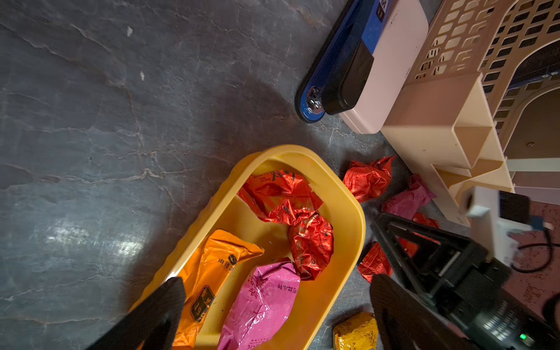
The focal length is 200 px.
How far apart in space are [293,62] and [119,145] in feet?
0.587

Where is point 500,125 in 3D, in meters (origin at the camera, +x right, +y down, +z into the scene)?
(0.357, -0.072, 0.313)

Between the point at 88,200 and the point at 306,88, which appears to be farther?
the point at 306,88

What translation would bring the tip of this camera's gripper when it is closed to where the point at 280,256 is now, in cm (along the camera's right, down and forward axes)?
(0.3, 4.6, 14.8)

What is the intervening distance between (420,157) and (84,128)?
0.382 meters

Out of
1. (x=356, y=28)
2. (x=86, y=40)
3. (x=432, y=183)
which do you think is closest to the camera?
(x=86, y=40)

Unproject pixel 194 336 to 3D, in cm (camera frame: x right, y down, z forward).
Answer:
(-7.8, 14.3, 18.3)

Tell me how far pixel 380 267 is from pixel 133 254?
1.059 ft

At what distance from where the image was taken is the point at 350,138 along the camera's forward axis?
0.885 ft

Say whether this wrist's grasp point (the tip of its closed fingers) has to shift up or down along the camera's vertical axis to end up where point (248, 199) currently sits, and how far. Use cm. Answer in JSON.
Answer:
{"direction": "up", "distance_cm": 2.7}

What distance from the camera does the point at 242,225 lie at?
21.3 centimetres

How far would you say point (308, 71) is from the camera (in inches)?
8.76

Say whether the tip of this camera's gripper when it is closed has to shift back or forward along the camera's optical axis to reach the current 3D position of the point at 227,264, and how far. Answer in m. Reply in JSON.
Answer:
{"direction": "forward", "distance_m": 0.083}

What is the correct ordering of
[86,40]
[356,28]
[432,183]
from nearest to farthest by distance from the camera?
1. [86,40]
2. [356,28]
3. [432,183]

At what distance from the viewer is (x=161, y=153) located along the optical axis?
171 millimetres

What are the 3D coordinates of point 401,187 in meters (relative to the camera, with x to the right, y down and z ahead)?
(0.219, 0.023, 0.346)

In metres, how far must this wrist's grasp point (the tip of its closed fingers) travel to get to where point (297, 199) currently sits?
0.114

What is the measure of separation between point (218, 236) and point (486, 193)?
283 millimetres

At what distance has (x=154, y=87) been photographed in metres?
0.160

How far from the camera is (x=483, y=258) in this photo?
17.1 cm

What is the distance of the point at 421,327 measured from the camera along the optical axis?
2.55 inches

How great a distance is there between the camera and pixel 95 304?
0.167 m

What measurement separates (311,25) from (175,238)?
251 millimetres

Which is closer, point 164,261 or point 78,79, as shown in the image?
point 78,79

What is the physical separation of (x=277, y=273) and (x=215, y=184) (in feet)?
0.345

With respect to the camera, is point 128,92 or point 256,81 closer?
point 128,92

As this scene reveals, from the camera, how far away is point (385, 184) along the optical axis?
0.266 m
